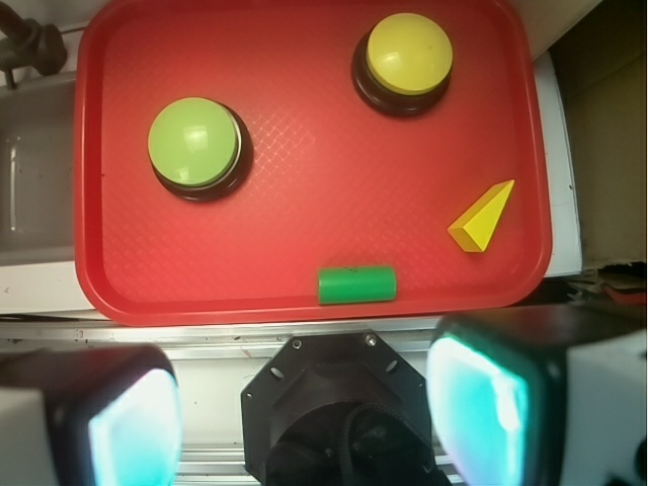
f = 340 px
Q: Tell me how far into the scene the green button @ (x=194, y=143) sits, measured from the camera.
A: roughly 256mm
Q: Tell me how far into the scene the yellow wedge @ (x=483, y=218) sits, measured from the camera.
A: roughly 262mm
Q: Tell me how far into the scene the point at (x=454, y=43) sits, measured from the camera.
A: roughly 298mm
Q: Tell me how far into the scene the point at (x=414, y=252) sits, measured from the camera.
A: roughly 290mm
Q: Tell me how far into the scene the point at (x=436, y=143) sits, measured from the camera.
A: roughly 294mm
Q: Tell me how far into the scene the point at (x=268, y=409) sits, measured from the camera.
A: roughly 258mm
